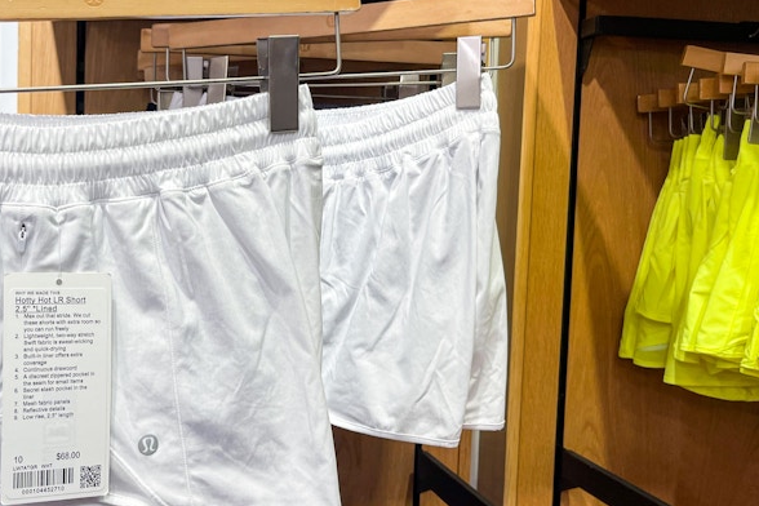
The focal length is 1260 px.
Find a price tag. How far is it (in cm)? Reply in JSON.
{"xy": [54, 386], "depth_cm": 77.0}
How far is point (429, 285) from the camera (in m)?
0.986
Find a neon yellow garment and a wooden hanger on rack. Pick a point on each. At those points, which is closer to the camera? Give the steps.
Neon yellow garment: at (666, 269), depth ~ 128.5 cm
Wooden hanger on rack: at (365, 20), depth ~ 100.2 cm
Comparison: 100.2 < 128.5
Answer: wooden hanger on rack
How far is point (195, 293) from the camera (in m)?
0.793
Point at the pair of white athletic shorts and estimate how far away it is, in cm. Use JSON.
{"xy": [172, 323], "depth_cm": 79.1}
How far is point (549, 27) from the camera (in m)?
1.330
